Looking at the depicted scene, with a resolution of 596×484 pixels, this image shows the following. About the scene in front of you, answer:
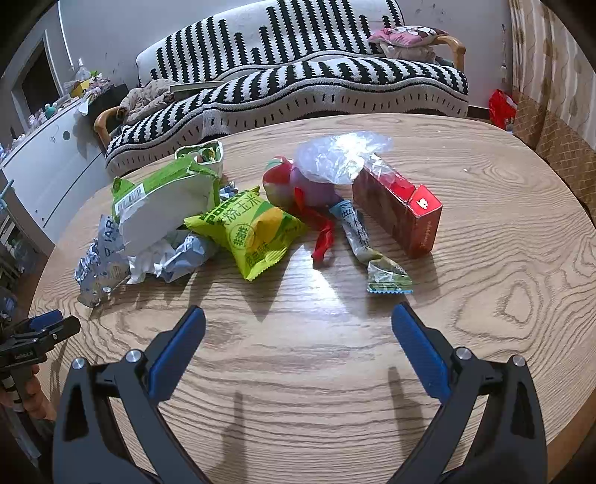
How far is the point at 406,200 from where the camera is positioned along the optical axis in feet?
0.45

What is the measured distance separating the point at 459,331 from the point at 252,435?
0.16m

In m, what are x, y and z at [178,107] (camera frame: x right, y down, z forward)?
(-0.469, -0.533, 0.680)

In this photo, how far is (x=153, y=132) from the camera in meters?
0.68

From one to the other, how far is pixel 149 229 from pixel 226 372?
144 mm

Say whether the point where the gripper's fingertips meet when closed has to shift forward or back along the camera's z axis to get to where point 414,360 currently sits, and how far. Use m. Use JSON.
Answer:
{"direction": "back", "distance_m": 0.047}

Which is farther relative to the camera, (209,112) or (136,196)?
(209,112)

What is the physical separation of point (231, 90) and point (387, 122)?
23.72 inches

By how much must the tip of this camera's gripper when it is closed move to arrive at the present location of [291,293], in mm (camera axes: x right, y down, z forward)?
(-7, 1, 45)

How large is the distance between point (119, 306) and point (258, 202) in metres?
0.20

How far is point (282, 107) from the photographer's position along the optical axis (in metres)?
0.66

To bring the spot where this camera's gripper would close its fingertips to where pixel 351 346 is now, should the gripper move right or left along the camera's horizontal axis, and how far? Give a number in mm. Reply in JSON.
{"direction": "right", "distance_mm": 34}

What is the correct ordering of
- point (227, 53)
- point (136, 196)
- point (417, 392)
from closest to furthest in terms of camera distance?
1. point (417, 392)
2. point (136, 196)
3. point (227, 53)

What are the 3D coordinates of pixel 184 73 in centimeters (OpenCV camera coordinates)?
(-63.8, -94.8, 88.4)

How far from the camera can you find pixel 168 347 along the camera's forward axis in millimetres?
72

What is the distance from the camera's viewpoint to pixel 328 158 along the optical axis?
0.14 metres

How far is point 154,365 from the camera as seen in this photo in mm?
61

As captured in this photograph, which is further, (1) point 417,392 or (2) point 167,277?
(2) point 167,277

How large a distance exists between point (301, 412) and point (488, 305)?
0.16 meters

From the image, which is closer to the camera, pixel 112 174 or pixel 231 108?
pixel 231 108

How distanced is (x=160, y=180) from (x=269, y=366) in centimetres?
19.1

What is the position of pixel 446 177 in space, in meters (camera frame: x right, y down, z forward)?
(0.177, -0.081, 0.226)

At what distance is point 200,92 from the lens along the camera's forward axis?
27.98 inches

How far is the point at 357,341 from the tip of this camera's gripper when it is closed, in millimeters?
50

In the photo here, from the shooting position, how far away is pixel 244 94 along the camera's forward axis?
2.093 ft

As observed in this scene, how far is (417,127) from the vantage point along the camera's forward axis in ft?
1.03

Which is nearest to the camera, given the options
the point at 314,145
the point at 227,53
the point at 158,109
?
the point at 314,145
